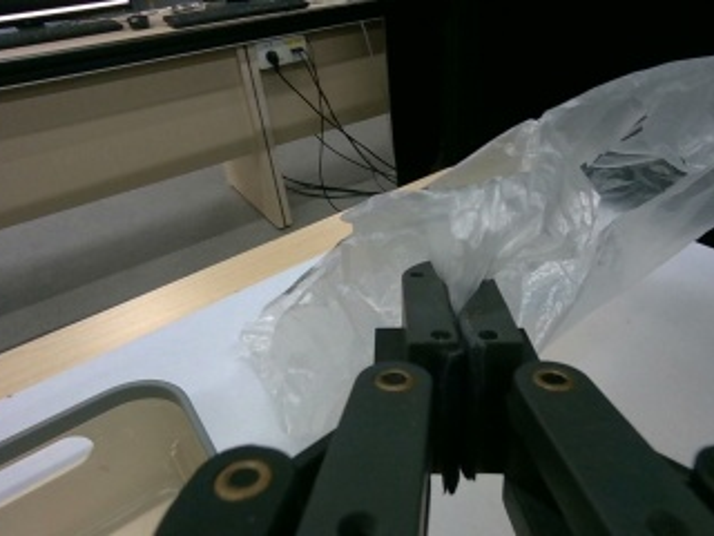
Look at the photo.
the spot at (342, 206) distance from viewpoint: 204 cm
the spot at (311, 461)–the spot at (108, 400) distance: 26 cm
Euclidean the spot at (534, 369)–the spot at (342, 206): 199 cm
the spot at (108, 400) observed depth: 29 cm
distance from camera to the spot at (266, 186): 191 cm
camera proximity the spot at (45, 405) vs the spot at (467, 369): the spot at (467, 369)
the spot at (467, 369) / the spot at (45, 405) distance: 43 cm
range to the spot at (311, 461): 7 cm
